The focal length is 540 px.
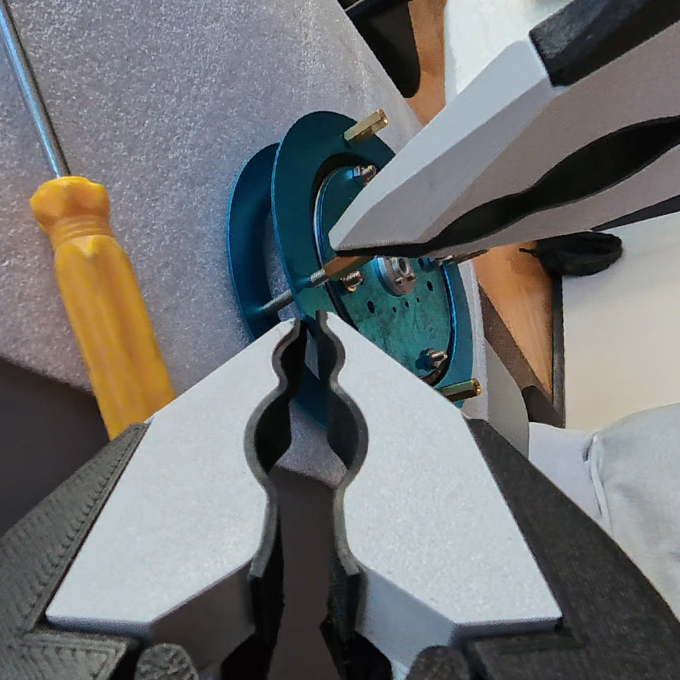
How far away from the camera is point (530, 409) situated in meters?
0.667

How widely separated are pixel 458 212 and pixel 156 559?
100mm

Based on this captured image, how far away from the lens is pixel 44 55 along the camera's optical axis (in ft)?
0.441

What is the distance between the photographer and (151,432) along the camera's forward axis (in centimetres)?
9.1

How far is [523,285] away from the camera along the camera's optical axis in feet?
9.487

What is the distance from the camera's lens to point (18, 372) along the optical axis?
109 millimetres

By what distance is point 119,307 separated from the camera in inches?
4.45

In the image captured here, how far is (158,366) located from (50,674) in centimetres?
6.8

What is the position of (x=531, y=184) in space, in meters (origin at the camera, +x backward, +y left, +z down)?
(-0.127, -0.043, -0.035)

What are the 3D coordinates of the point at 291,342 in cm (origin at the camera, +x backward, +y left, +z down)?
(-12.0, 1.1, 0.1)

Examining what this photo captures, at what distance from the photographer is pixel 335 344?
119mm

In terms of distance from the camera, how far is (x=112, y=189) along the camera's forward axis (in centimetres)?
13.9

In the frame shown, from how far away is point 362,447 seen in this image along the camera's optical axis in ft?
0.295

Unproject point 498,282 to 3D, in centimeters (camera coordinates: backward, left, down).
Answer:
(-259.4, -73.5, -25.7)
